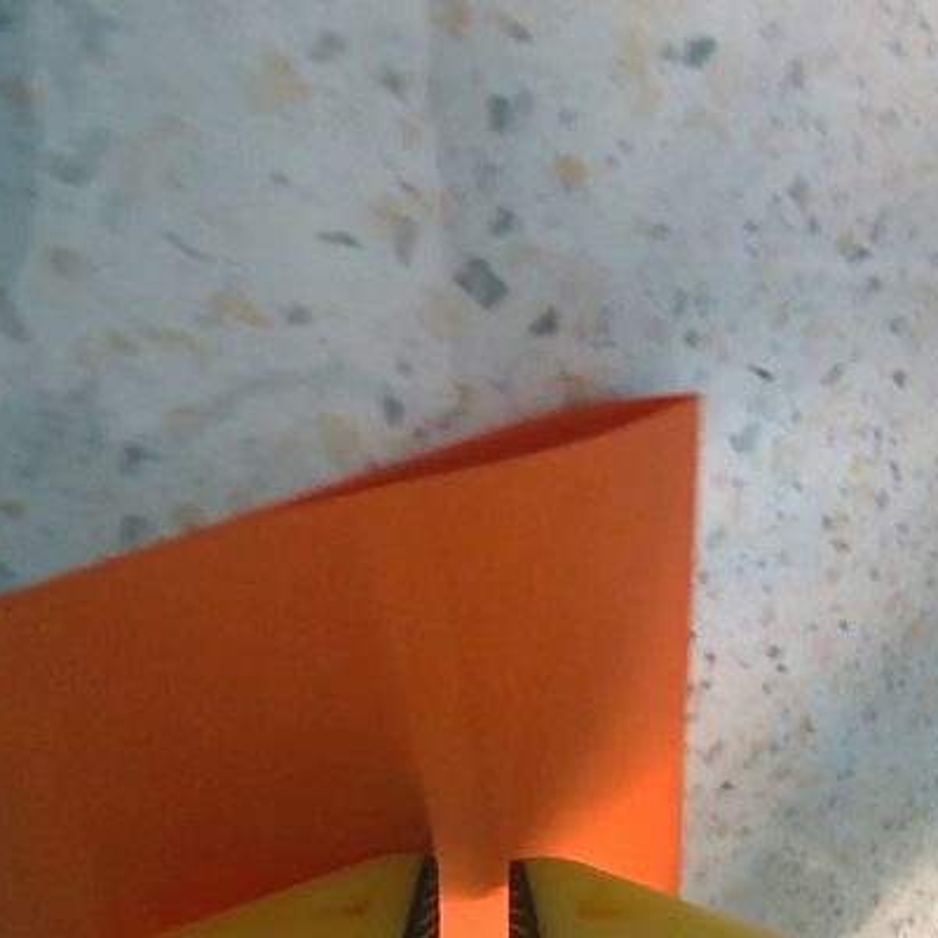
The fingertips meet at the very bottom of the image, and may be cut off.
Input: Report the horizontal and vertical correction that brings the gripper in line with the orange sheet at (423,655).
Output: left: 0.2 inches, up: 1.2 inches
